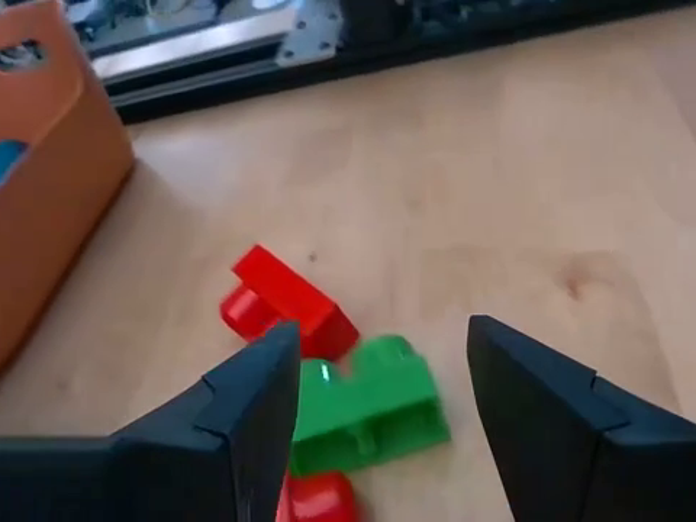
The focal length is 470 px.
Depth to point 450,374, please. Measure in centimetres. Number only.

19.3

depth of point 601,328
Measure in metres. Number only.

0.187

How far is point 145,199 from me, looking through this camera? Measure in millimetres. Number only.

346

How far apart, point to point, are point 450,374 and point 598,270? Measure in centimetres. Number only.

8.0

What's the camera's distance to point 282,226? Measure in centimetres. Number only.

28.3

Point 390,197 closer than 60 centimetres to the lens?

Yes

